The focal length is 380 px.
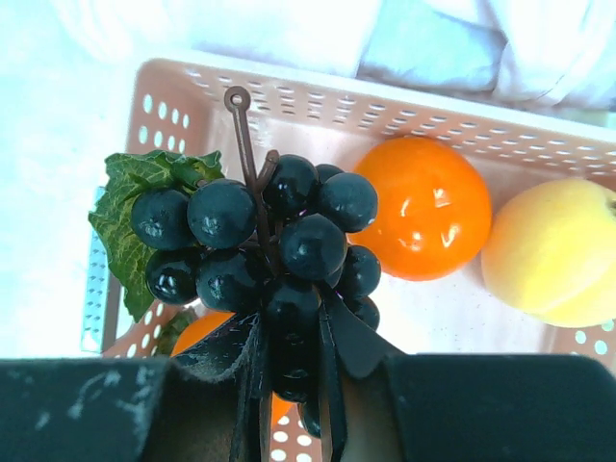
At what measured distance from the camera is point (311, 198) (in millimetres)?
116

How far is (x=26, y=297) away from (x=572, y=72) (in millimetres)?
365

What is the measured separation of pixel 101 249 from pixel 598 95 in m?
0.28

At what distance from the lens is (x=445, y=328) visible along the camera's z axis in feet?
0.85

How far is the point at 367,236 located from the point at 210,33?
0.13 metres

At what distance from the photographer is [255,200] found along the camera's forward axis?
0.11 meters

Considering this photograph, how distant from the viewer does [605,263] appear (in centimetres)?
17.5

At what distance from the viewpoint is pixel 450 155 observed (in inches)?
8.07

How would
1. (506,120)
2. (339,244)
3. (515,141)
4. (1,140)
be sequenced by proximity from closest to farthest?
(339,244)
(506,120)
(515,141)
(1,140)

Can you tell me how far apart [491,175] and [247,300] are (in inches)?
8.12

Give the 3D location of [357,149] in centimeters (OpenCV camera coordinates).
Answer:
(3.2, -5.5, 24.5)

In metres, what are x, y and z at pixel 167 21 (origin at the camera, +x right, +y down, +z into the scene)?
(-0.073, -0.111, 0.195)

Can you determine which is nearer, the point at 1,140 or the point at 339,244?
the point at 339,244

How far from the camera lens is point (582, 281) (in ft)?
0.59

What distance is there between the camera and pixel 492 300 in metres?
0.26

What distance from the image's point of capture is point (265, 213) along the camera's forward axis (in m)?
0.12

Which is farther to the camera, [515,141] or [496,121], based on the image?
[515,141]
